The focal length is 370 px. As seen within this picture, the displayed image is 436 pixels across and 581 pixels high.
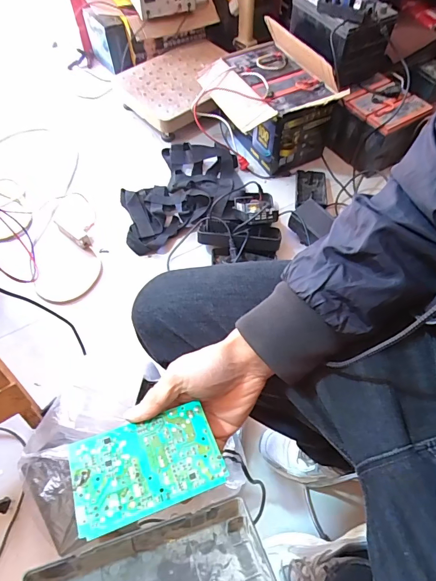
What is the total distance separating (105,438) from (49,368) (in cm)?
57.9

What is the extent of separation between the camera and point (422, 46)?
115.9cm

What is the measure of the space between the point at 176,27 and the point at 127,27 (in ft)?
0.55

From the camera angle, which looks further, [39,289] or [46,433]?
[39,289]

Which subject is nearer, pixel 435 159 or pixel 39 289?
pixel 435 159

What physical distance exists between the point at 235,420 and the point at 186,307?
5.58 inches

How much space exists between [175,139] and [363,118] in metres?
0.56

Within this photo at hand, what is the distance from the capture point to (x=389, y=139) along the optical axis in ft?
3.27

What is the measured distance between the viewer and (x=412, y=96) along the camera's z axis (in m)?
1.02

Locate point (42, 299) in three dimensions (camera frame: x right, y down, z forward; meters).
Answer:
(-0.421, 0.022, 0.893)

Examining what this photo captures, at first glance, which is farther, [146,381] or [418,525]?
[146,381]

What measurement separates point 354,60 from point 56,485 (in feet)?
3.98

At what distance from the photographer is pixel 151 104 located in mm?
1154

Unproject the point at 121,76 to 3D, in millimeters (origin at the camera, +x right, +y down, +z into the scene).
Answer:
(-311, -691, 1201)

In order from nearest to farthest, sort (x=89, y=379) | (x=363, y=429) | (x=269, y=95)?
(x=363, y=429), (x=89, y=379), (x=269, y=95)

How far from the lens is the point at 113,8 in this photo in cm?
114.2

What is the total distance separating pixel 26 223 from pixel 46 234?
0.07 metres

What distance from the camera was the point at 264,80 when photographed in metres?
1.03

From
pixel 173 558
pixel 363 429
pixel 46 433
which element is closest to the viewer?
pixel 173 558

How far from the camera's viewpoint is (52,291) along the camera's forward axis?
904 mm

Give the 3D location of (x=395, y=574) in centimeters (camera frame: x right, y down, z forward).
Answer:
(14.1, 22.7, 29.6)

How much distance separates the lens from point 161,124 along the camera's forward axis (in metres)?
1.12

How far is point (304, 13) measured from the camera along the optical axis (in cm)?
103.9
